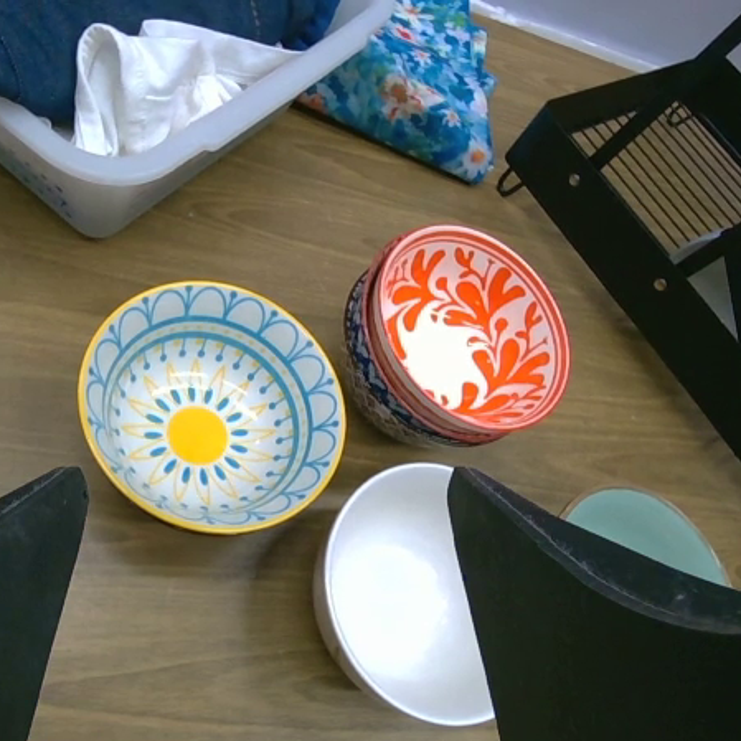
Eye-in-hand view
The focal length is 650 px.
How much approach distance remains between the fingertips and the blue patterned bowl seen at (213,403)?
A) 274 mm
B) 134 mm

B)

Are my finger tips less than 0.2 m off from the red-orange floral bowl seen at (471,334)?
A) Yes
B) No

B)

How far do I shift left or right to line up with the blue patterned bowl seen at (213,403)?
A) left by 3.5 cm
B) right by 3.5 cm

A)

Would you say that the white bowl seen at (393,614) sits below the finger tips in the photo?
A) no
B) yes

B)

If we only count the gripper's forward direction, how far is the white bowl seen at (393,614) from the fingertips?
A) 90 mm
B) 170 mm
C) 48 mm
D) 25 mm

C)

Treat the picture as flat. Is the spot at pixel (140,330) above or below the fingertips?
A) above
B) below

A)

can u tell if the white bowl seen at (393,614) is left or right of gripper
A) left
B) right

B)

